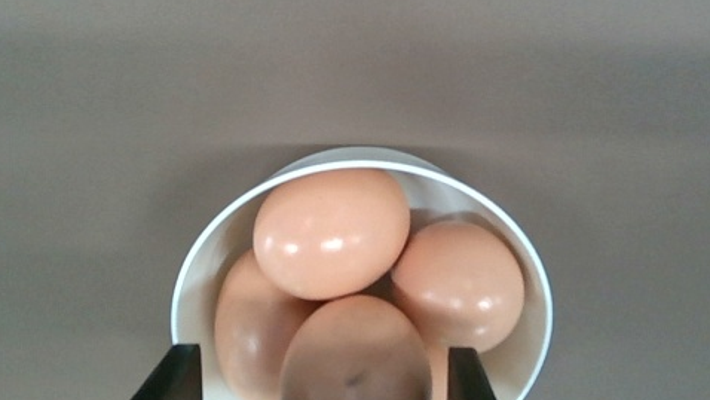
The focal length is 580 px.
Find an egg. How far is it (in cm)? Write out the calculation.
Location: (357, 373)
Opposite edges: (282, 392), (430, 392)
Size in the image = 430 - 282 = 148 px
True size ≈ 3.9 cm
Depth = focal length · true size / size in the image = 580 · 3.9 / 148 = 15.3 cm
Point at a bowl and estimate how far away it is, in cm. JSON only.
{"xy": [440, 197], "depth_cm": 19.5}
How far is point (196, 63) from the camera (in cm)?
19.4
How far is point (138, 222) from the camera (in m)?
0.215
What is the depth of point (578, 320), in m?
0.233
